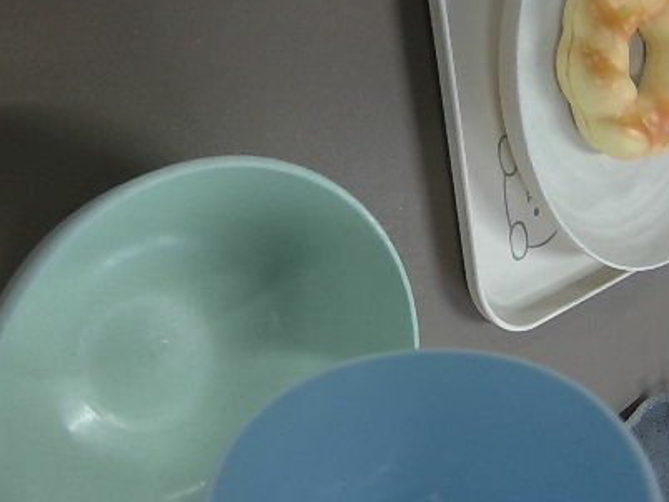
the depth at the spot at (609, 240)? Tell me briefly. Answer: Approximately 38.6 cm.
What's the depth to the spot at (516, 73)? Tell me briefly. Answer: It's about 30.6 cm away.
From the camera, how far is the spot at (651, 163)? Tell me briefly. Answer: 40.4 cm, roughly.
